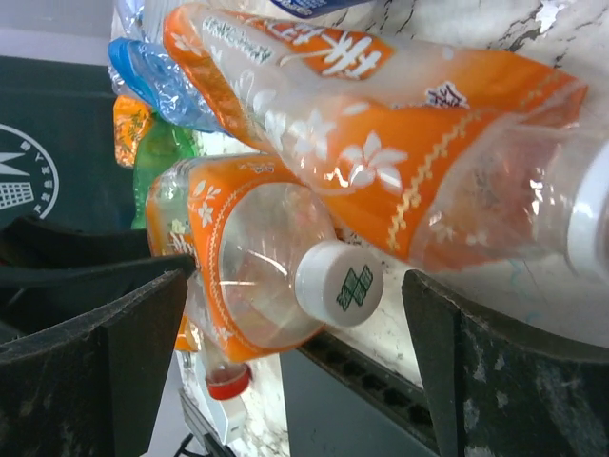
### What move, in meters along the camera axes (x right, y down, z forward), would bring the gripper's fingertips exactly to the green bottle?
(-0.138, -0.107, 0.228)

